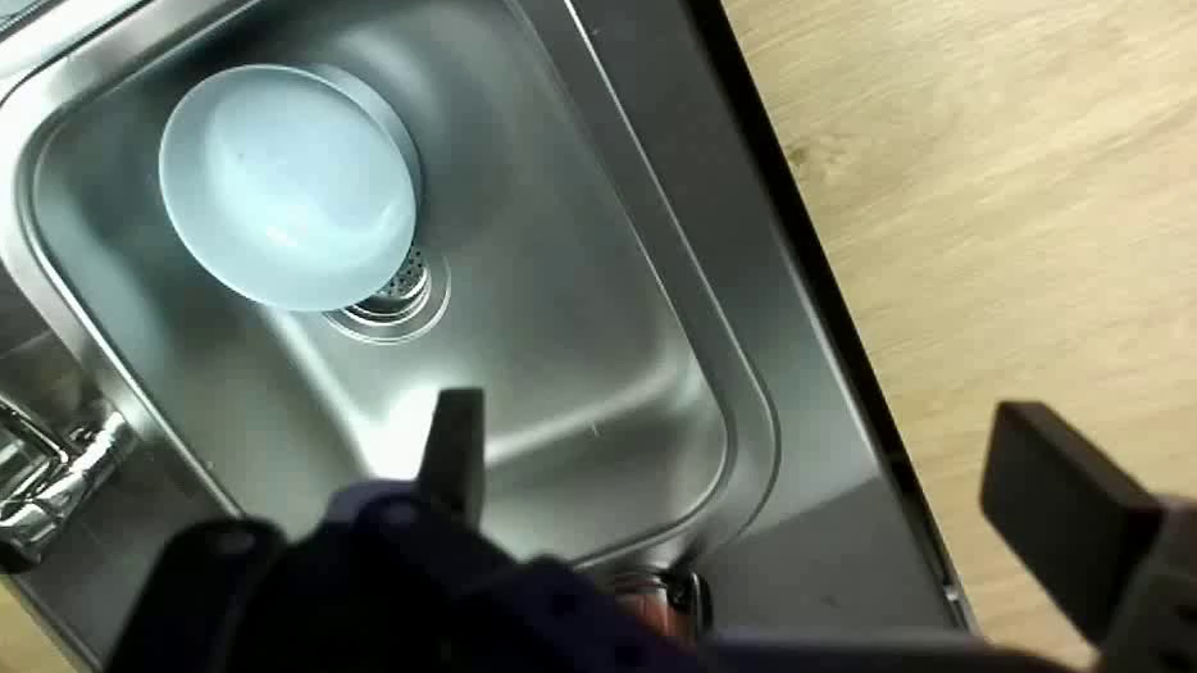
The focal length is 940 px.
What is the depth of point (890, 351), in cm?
54.8
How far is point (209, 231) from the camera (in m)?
0.683
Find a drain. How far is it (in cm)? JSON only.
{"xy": [405, 304], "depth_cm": 73.9}
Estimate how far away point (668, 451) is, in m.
0.693
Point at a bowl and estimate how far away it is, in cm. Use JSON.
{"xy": [285, 154], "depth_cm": 68.7}
